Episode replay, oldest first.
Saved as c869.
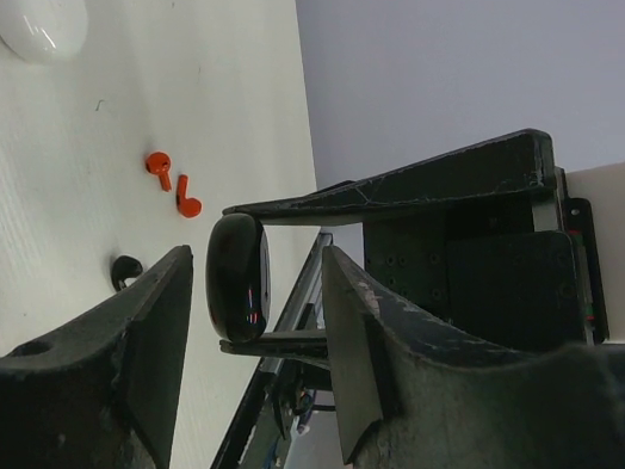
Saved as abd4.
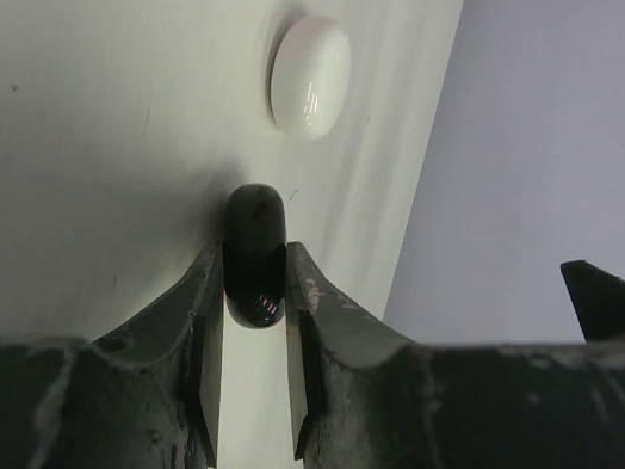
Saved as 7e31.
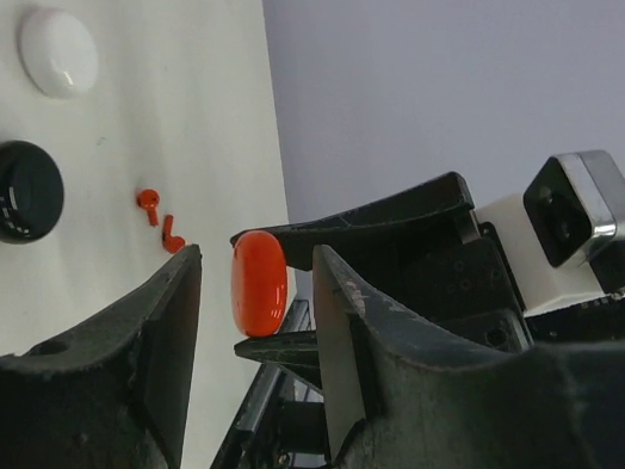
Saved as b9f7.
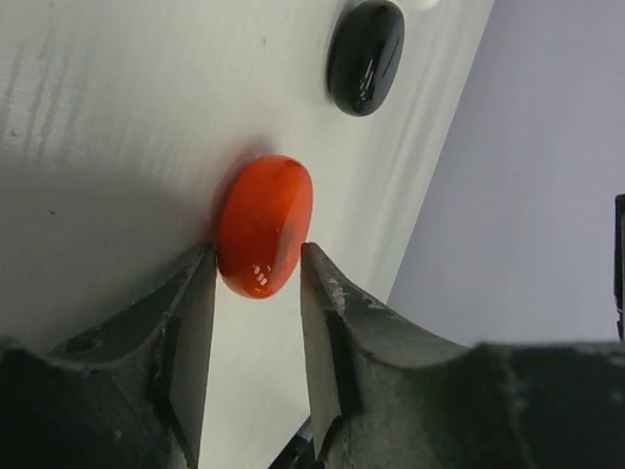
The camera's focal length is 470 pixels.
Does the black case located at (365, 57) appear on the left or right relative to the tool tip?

Right.

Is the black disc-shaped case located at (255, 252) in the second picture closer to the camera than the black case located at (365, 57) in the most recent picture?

Yes.

